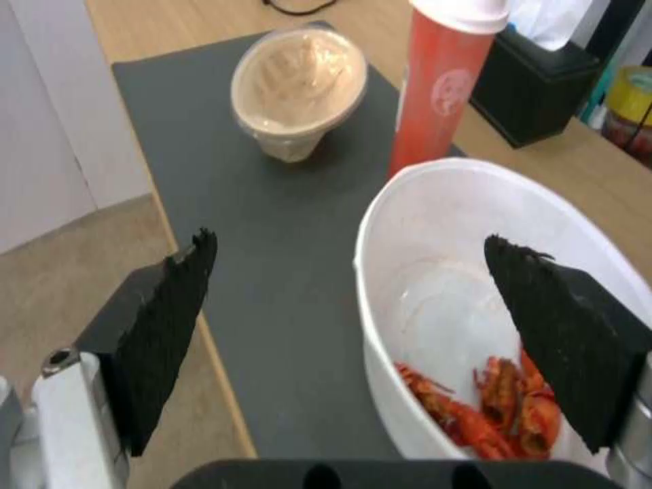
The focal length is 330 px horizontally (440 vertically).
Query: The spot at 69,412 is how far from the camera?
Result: Approx. 6 cm.
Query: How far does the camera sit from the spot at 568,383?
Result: Approx. 9 cm.
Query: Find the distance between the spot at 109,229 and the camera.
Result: Approx. 129 cm.
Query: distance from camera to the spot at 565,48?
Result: Approx. 50 cm.
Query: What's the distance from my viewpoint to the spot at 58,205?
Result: Approx. 124 cm.
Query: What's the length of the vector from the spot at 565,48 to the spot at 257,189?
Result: Approx. 50 cm.
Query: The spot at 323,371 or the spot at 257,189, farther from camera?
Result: The spot at 257,189.
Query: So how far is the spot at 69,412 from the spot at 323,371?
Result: Approx. 25 cm.
